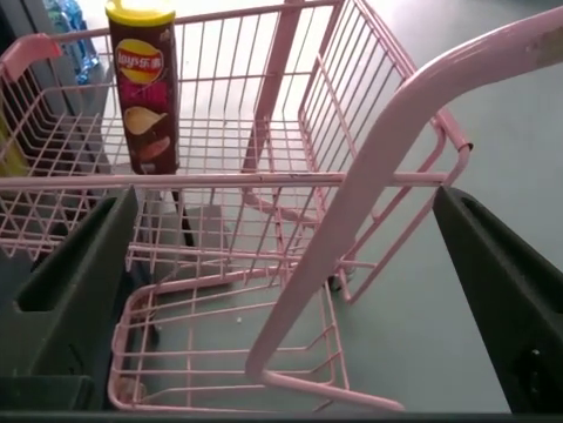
Tell me which of the spot at [538, 91] and the cart handle at [375, 155] is more distant from the lens.
spot at [538, 91]
Tell me which of the spot at [537, 167] and the spot at [317, 354] is more distant from the lens.
spot at [537, 167]
Tell me which of the spot at [508, 187] and the spot at [402, 27] is more distant from the lens.
spot at [402, 27]
Tell me which of the spot at [499, 125] and the spot at [61, 91] is more distant from the lens.
spot at [499, 125]
I'd like to know the distance between the spot at [537, 167] and the cart handle at [375, 155]. [m] Digits only.
1.46
